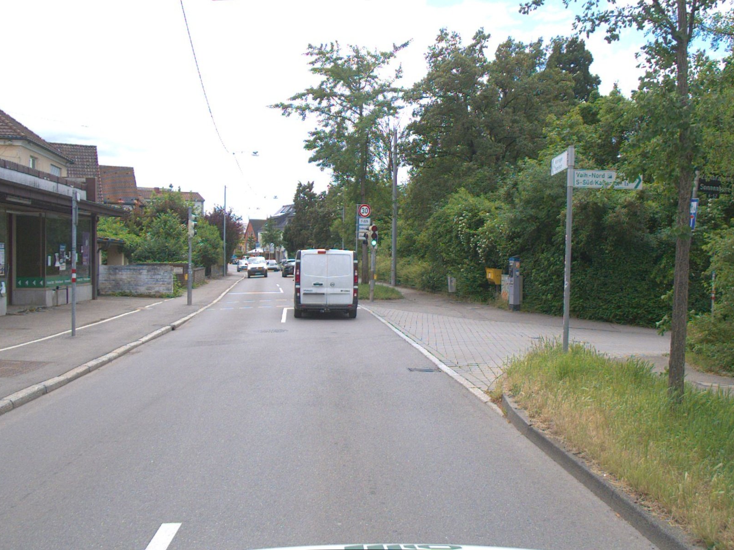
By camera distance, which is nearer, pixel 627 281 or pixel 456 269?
pixel 627 281

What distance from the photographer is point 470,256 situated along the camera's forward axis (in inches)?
1189

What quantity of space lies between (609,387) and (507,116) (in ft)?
89.4

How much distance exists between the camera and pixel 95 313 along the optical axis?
22177mm

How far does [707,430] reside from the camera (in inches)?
214

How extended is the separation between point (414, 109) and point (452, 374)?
28257mm

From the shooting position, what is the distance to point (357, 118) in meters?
36.4

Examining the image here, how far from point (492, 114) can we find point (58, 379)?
88.5 ft

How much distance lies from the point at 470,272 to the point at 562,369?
21.1 m

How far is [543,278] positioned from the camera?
25.6 meters

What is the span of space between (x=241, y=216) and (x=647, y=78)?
70613 millimetres

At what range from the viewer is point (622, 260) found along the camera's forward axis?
24.0 m

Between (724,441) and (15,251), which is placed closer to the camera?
(724,441)

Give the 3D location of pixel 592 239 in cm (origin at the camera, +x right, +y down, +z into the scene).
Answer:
(739, -110, 2429)

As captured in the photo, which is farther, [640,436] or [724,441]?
[640,436]

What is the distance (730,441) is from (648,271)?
19692 mm

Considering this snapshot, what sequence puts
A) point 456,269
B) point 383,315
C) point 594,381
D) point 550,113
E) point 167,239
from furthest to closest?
point 167,239, point 550,113, point 456,269, point 383,315, point 594,381

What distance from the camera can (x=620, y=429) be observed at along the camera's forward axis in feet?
20.0

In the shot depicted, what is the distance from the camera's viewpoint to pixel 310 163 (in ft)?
120

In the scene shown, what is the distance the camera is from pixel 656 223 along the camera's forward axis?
25763mm

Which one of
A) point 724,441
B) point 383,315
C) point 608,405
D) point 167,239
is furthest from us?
point 167,239

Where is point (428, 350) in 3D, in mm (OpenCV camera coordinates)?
(1157, 1342, 13848)

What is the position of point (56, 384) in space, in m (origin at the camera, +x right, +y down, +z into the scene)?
(-4.21, 1.42, 10.04)
